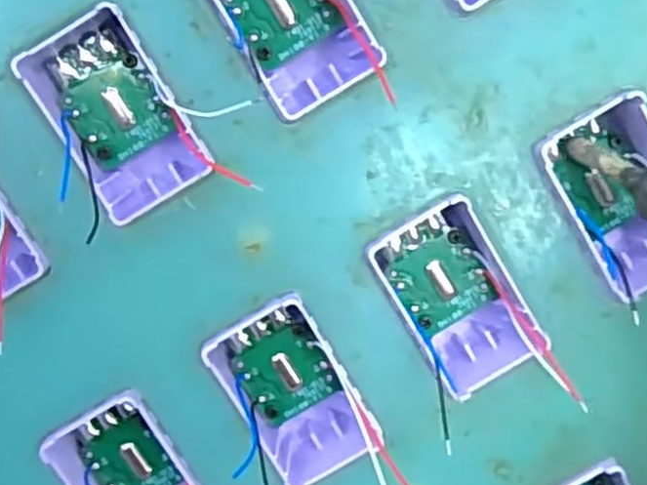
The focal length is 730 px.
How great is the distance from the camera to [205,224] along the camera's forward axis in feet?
0.388

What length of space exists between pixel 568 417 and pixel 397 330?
0.034 m

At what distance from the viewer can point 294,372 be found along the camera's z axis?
0.437 feet

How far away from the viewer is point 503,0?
11.7cm

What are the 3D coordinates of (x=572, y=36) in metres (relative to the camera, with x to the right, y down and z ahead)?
(0.039, -0.033, 0.120)

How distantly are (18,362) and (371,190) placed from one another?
0.214 ft

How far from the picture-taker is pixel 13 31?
107mm

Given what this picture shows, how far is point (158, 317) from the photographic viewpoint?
120 mm

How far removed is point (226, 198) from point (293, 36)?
29 mm

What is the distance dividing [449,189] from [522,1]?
0.032 meters

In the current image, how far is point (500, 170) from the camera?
12.2cm

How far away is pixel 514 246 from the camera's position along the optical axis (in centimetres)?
12.5

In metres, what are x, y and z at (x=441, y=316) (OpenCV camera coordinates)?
(0.021, 0.013, 0.134)

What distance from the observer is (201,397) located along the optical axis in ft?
0.407

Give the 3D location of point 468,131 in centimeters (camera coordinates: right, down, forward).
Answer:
(2.3, -1.8, 12.0)

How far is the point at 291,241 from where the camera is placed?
0.396 feet

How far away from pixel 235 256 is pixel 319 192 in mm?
17

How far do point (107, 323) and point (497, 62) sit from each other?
0.077 m
